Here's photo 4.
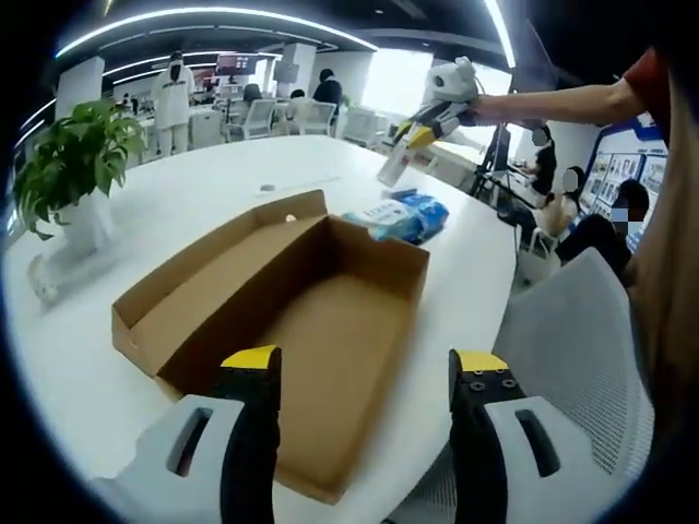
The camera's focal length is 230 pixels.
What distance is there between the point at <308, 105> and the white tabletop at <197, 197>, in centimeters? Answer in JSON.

{"value_cm": 271}

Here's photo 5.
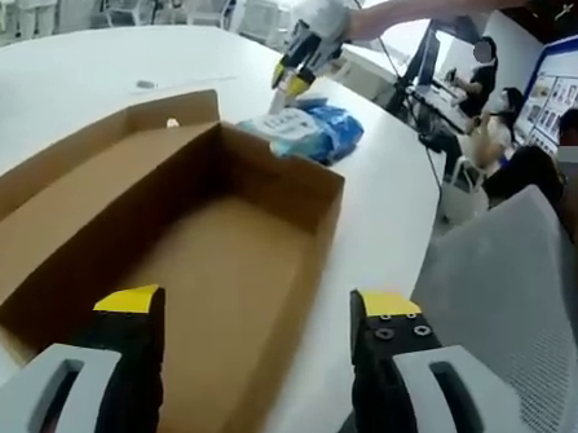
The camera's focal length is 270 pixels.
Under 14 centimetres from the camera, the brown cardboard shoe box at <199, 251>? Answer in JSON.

{"value": false}

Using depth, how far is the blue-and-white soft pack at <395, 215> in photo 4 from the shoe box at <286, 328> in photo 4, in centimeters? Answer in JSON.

{"value_cm": 27}

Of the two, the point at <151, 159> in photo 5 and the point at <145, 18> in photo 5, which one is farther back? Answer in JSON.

{"value": "point at <145, 18> in photo 5"}

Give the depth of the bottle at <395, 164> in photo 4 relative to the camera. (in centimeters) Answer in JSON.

{"value_cm": 34}

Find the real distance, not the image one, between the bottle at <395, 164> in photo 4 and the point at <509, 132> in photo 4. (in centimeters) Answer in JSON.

{"value_cm": 106}

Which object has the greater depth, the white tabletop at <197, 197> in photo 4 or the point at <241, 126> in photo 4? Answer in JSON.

{"value": "point at <241, 126> in photo 4"}

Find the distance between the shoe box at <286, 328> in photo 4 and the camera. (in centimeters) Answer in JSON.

{"value_cm": 26}

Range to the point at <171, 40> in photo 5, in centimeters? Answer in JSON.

{"value_cm": 71}

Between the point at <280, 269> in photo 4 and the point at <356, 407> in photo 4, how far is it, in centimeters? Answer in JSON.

{"value_cm": 18}

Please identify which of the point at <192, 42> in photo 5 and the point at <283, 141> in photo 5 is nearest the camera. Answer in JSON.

{"value": "point at <283, 141> in photo 5"}

